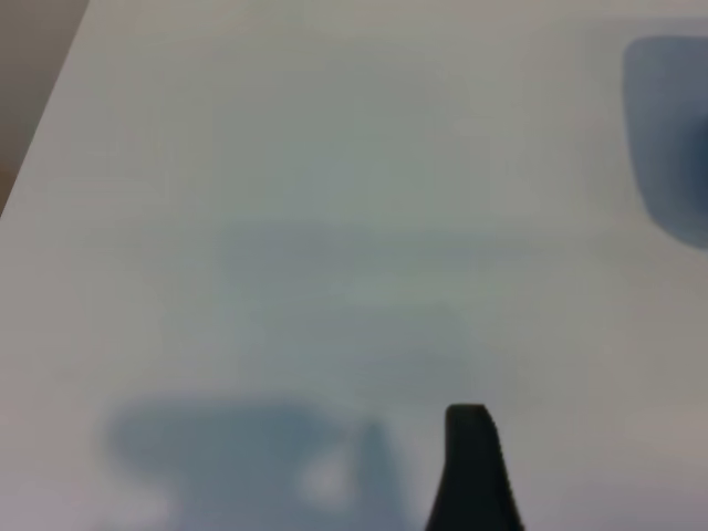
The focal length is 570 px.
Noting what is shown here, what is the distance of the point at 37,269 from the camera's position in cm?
27.1

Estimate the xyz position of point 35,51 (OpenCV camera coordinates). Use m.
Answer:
(-0.261, -0.160, 0.463)

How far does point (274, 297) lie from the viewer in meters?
0.263

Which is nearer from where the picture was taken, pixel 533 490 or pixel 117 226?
pixel 533 490

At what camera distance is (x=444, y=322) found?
257 mm

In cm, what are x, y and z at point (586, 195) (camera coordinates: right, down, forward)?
(11.5, -2.8, 29.3)

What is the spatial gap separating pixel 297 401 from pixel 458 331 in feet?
0.252

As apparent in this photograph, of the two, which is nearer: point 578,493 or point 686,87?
point 578,493

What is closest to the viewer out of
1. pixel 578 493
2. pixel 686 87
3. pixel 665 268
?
pixel 578 493

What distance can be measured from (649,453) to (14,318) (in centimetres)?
27.6

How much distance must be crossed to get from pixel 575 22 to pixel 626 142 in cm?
9.6

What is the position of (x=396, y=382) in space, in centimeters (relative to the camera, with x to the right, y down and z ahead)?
(1.5, 5.6, 24.3)

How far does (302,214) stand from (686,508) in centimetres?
20.3

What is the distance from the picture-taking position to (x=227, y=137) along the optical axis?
1.021 feet

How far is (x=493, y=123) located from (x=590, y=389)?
0.151 meters

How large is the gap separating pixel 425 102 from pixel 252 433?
200 millimetres

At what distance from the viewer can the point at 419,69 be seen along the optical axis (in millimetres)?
337

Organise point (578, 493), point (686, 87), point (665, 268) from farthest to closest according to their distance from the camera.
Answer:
point (686, 87) → point (665, 268) → point (578, 493)

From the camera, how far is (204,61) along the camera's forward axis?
34.0 centimetres

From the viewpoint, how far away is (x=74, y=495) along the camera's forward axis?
22.1 cm

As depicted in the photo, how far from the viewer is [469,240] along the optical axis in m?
0.279

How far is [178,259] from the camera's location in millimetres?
274
